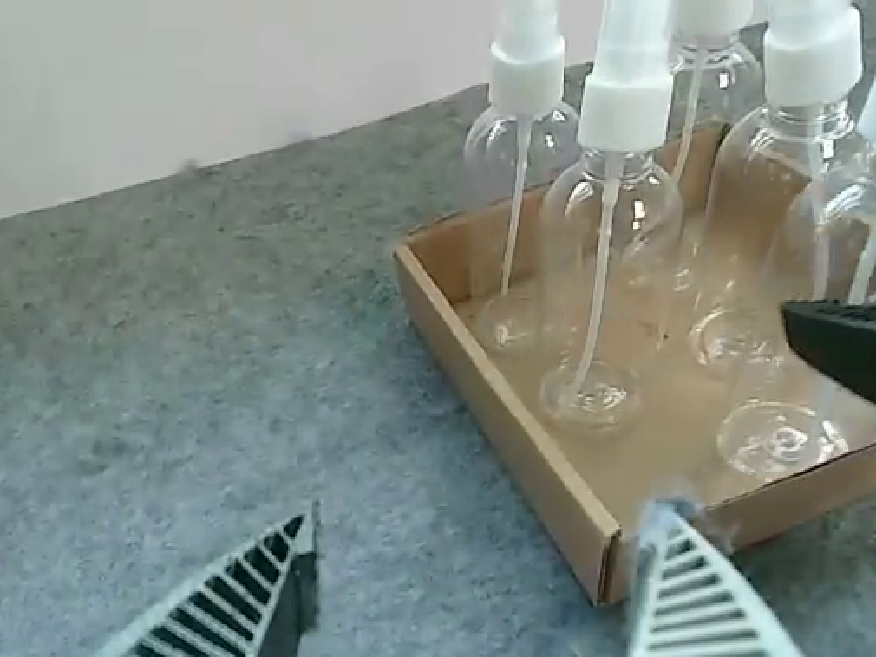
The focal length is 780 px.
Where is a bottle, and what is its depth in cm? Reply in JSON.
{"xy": [613, 212], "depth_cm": 22.4}
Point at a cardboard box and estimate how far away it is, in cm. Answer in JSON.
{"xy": [559, 481], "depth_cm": 22.5}
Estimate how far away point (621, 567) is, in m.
0.222
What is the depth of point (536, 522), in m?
0.264
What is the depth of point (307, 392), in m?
0.321
